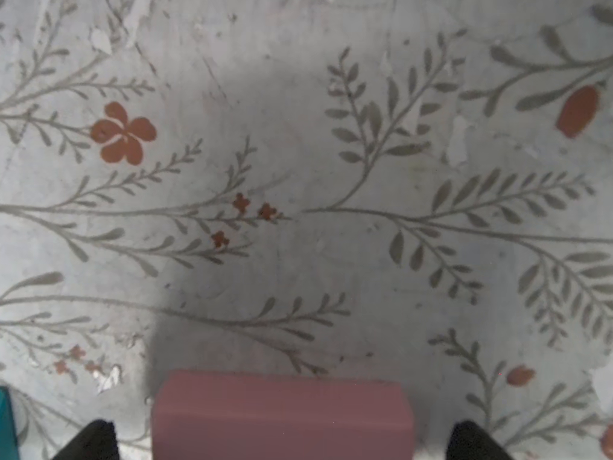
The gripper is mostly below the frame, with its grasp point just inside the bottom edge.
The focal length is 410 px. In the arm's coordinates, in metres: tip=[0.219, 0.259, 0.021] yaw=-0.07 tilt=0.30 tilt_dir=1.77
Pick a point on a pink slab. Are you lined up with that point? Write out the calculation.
Pink slab: at (269, 450)
Spot straight below the gripper: (279, 443)
Gap right in the picture: about -0.002 m
Gap up in the picture: about 0.000 m
Picture right, in the arm's axes = (cos(yaw), sin(yaw)) = (cos(-0.07), sin(-0.07)) = (0.998, -0.070)
Picture up, in the arm's axes = (-sin(yaw), cos(yaw)) = (0.070, 0.998)
Move = gap right * picture right + gap up * picture up = -0.002 * (0.998, -0.070) + 0.000 * (0.070, 0.998) = (-0.002, 0.000) m
Target = tip + move = (0.219, 0.259) + (-0.002, 0.000) = (0.217, 0.259) m
Length of the move = sqrt((-0.002)^2 + 0.000^2) = 0.002 m
Lined up (within 0.02 m)? 0.002 < 0.02, so yes
